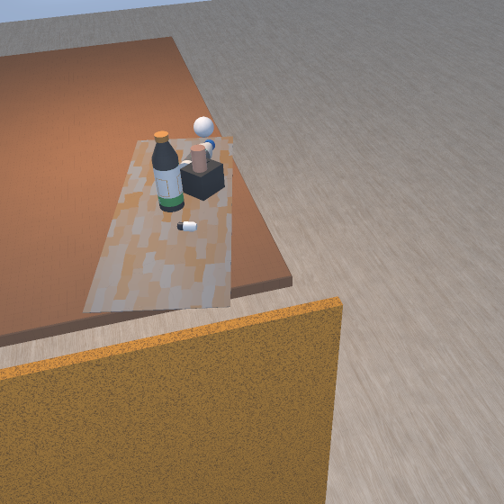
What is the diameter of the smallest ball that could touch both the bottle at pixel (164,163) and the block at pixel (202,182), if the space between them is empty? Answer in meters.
0.027
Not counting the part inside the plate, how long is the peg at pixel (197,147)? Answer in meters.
0.054
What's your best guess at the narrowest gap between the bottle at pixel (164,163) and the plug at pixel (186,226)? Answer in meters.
0.066
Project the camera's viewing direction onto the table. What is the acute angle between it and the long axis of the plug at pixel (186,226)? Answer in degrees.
80
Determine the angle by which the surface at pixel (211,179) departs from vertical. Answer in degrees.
0
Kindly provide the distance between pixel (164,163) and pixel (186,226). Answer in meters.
0.143
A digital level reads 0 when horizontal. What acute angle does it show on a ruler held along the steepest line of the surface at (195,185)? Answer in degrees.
90
